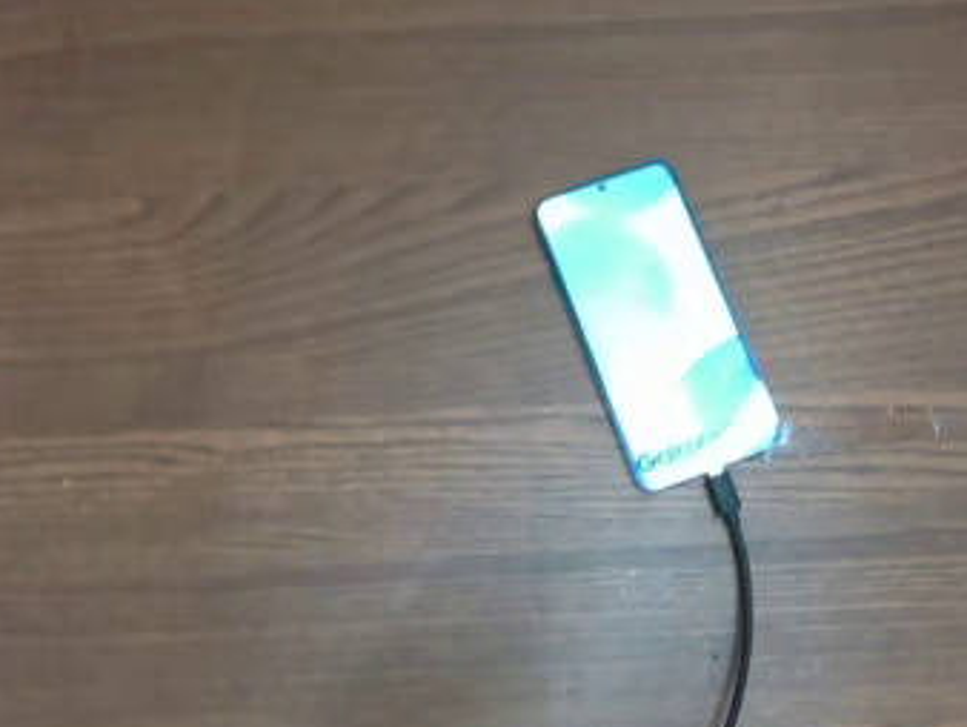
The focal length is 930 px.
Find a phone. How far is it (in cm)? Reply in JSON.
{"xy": [696, 422], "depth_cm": 45.0}
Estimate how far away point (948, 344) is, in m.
0.471
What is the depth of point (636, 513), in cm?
45.0
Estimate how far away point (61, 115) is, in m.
0.473
